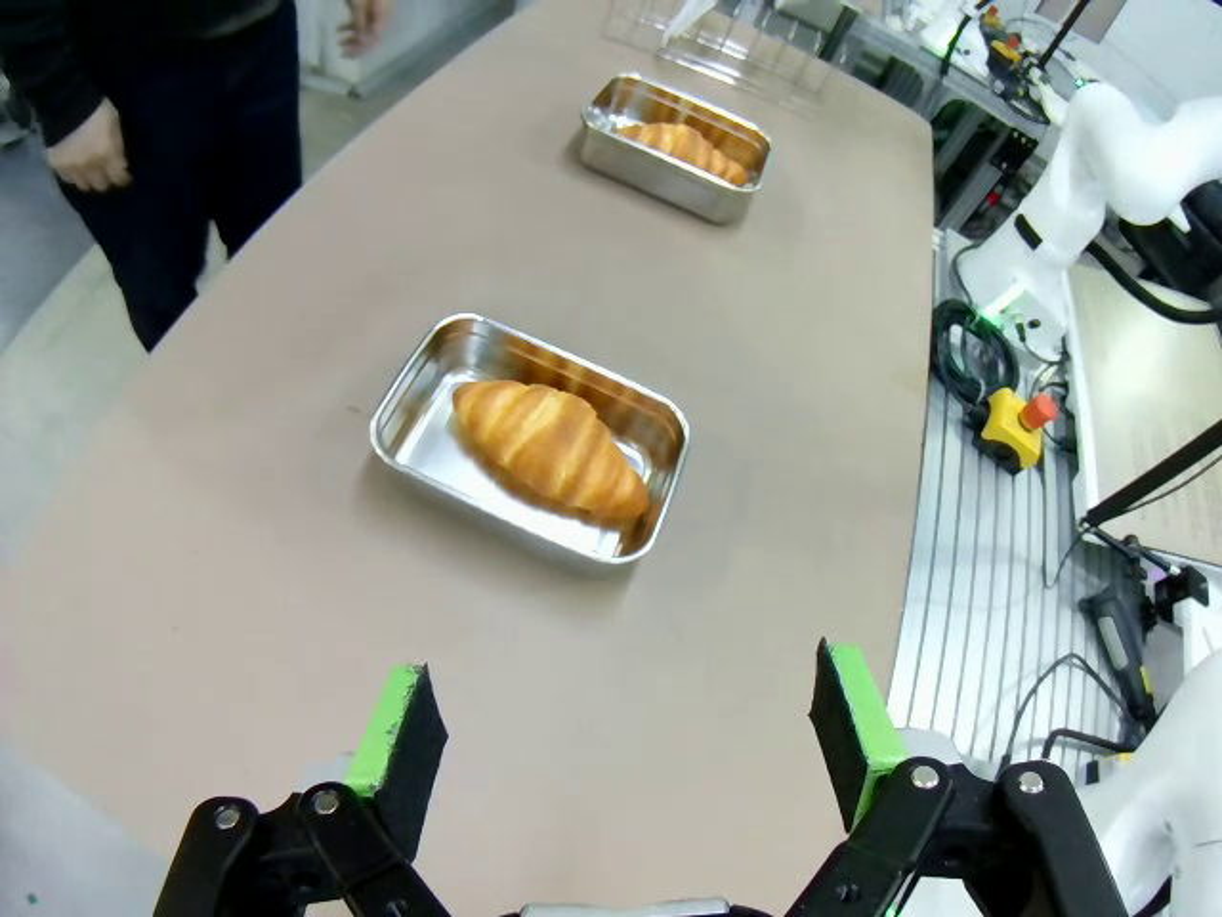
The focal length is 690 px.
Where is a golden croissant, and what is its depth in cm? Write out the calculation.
Position in the image: (541, 434)
Endpoints: (457, 415), (638, 476)
Apparent span = √((638 - 457)² + (476 - 415)²) = 191 px
Real span ≈ 12.7 cm
Depth = focal length × real span / apparent span = 690 × 12.7 / 191 = 45.9 cm
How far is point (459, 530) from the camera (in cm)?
43.8
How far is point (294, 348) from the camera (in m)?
0.466
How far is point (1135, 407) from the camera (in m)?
0.855
